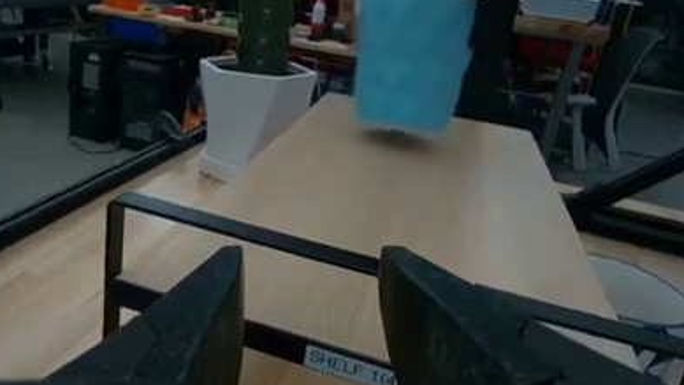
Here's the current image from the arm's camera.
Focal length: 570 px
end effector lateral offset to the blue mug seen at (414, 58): 3.6in right.
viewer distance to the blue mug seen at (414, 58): 15.7in.
